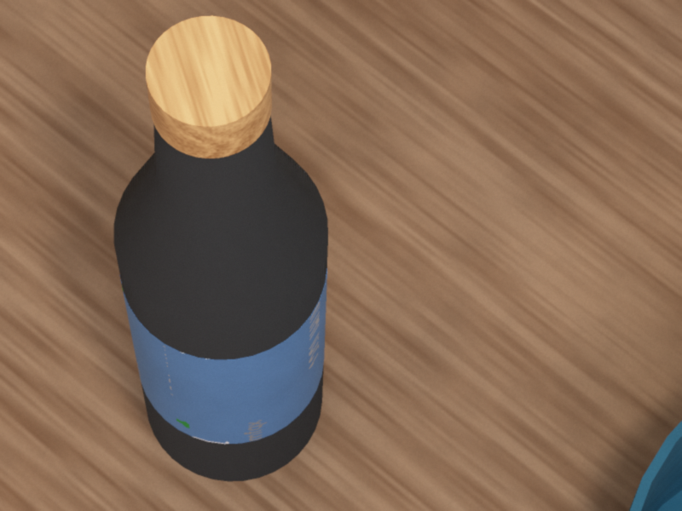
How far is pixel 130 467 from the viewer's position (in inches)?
27.55

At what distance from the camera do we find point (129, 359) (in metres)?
0.715

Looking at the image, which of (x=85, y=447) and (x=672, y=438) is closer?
(x=672, y=438)

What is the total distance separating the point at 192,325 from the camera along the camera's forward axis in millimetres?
572

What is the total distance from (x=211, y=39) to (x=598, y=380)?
262mm

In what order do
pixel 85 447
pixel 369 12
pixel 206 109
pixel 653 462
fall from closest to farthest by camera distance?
1. pixel 206 109
2. pixel 653 462
3. pixel 85 447
4. pixel 369 12

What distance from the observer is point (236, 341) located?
581 millimetres

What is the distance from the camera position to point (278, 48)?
2.509ft

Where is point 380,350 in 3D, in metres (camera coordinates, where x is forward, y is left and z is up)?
(0.718, -0.014, -0.033)

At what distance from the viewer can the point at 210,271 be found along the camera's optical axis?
55.5 centimetres

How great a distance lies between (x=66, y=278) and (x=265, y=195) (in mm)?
201

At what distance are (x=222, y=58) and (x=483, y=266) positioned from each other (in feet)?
0.819

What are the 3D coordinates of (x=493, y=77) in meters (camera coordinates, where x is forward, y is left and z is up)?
(0.762, -0.055, 0.065)

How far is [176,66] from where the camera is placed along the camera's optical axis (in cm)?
49.9

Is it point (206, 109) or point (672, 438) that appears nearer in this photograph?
point (206, 109)

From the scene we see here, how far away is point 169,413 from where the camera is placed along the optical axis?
0.655m

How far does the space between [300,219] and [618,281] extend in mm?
199

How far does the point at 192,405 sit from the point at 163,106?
161 mm

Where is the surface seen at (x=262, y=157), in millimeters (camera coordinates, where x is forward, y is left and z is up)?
(523, 20, 25)

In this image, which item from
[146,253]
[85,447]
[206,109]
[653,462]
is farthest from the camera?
[85,447]

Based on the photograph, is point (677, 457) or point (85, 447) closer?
point (677, 457)

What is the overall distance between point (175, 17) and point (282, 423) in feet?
0.600

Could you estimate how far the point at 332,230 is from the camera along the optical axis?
0.736m
